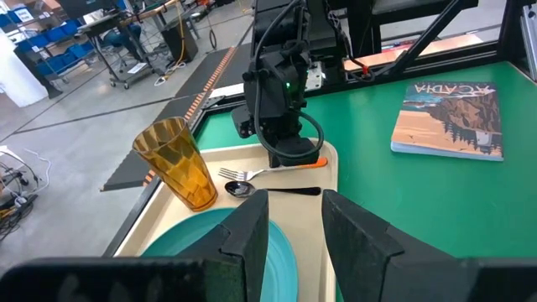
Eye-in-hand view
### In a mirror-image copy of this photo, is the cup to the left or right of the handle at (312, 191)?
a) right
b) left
a

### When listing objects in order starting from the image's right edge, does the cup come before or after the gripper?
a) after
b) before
a

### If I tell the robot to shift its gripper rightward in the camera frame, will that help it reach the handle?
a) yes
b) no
a

